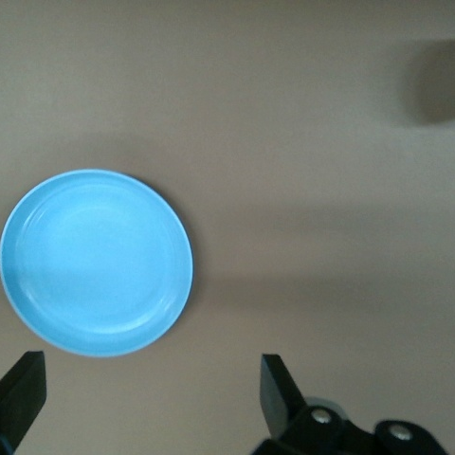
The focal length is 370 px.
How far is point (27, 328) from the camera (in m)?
0.415
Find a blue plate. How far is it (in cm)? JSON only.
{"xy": [97, 260], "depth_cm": 39.2}
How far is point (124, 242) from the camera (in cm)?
38.7
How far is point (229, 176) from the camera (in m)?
0.376
